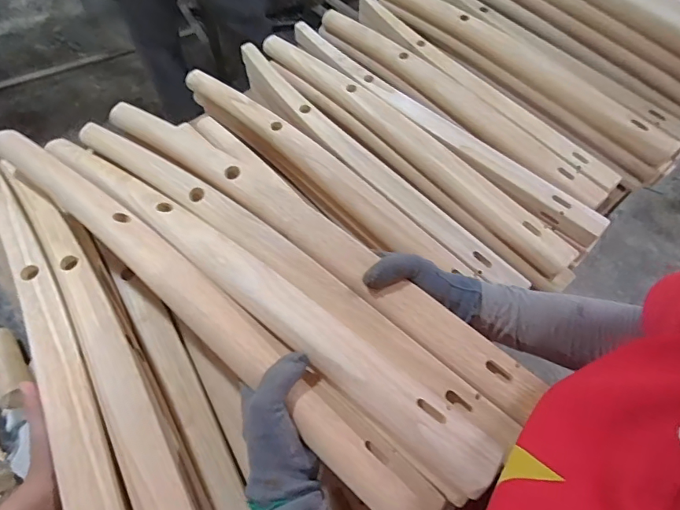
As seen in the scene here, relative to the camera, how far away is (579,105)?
73.4cm

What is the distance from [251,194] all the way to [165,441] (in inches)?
10.37

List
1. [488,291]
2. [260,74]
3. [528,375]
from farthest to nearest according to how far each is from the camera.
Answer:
[260,74] > [488,291] > [528,375]

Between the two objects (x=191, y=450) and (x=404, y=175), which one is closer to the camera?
(x=191, y=450)

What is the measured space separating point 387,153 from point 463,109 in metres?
0.172

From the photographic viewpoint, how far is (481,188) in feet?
2.042

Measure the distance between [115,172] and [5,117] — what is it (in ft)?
6.319

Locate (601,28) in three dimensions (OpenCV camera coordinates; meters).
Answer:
(0.434, -0.375, 0.738)

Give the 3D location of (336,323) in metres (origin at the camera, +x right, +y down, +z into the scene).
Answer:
(-0.003, 0.065, 0.423)

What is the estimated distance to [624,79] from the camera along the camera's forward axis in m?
0.735

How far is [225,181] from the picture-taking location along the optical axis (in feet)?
1.676

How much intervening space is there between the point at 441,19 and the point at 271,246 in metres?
0.626

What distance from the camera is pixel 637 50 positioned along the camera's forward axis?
716 mm

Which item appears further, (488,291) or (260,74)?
(260,74)

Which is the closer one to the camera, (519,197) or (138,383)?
(138,383)

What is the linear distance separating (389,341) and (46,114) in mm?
2246

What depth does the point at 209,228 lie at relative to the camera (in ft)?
1.595

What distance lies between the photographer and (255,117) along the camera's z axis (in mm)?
681

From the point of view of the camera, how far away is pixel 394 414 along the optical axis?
0.365m

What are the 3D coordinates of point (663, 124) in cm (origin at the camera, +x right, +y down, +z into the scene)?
(50.4, -20.3, 69.5)

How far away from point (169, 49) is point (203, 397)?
1.375 m

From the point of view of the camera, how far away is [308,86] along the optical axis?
748 millimetres

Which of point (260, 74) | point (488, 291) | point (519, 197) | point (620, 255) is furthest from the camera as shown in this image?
point (620, 255)
